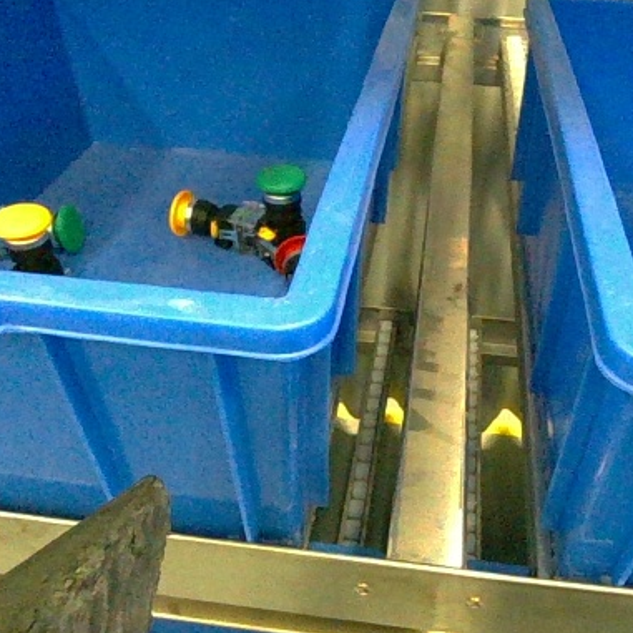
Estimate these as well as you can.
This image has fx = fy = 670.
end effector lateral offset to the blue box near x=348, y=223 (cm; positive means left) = 2.0
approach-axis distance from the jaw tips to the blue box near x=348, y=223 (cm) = 18.9
